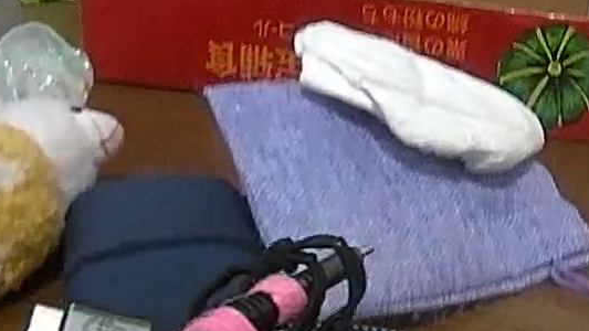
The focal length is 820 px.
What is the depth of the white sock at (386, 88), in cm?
31.9
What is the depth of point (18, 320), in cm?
27.2
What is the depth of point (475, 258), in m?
0.29
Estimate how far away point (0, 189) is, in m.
0.26
